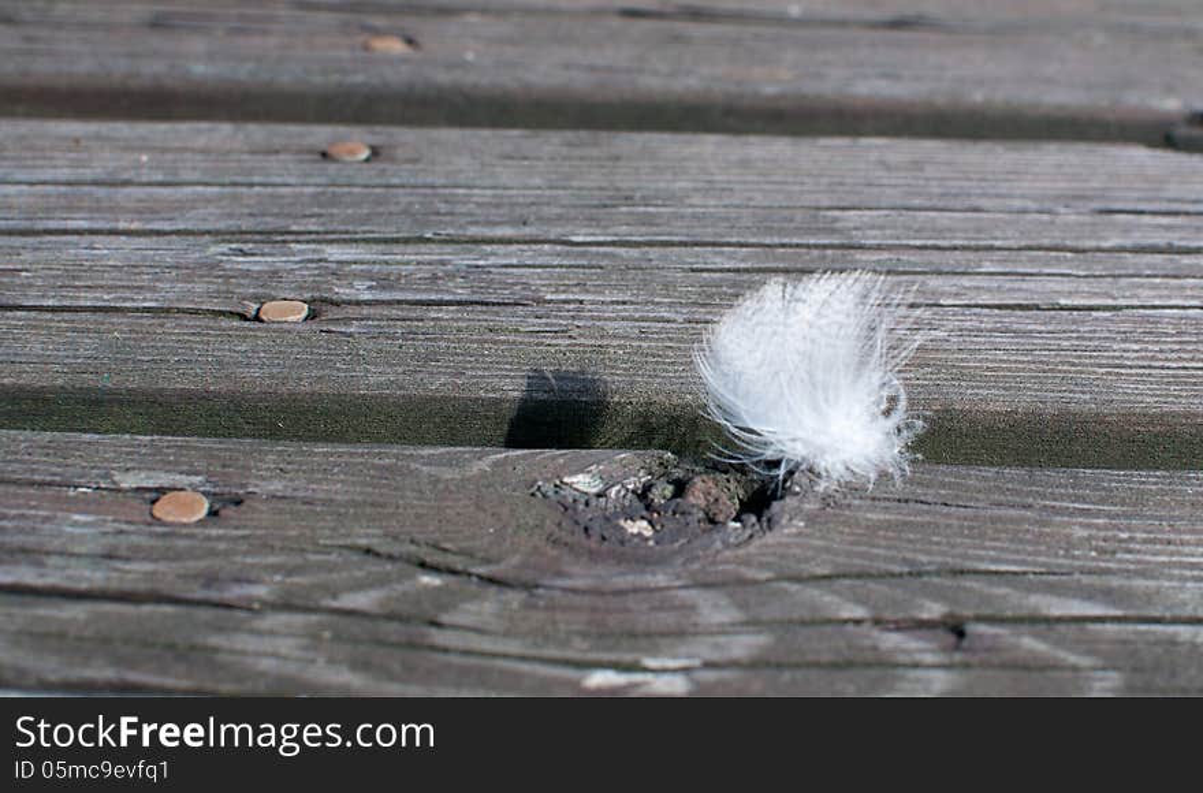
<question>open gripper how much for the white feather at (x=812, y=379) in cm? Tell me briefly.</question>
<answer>Something like 3.2 centimetres.</answer>
